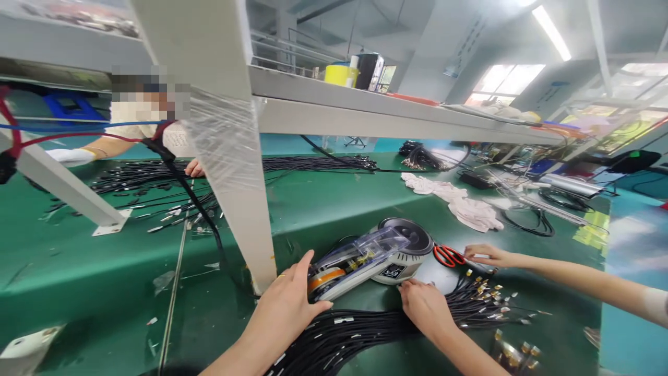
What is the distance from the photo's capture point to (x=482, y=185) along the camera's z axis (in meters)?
1.052

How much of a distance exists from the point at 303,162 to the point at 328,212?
454 mm

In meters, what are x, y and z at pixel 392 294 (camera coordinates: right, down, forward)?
(0.115, 0.317, 0.370)

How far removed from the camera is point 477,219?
0.674 m

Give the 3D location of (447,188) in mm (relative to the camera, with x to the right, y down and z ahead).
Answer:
(585, 2, 910)

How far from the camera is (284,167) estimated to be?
79.9 centimetres

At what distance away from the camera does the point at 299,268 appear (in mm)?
254

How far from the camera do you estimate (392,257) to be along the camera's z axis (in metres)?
0.328

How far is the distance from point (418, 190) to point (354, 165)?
386mm

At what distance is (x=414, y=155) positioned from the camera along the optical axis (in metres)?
1.237

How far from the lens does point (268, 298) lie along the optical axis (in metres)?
0.220

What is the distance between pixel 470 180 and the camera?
110.4 centimetres

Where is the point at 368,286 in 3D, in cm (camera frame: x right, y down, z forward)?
(5.8, 28.1, 35.6)

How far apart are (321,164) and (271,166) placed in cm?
25.4

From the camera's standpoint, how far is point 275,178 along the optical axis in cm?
70.4

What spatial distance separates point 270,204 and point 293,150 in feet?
1.897

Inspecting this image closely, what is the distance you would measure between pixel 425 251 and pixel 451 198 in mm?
615

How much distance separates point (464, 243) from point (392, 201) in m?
0.312
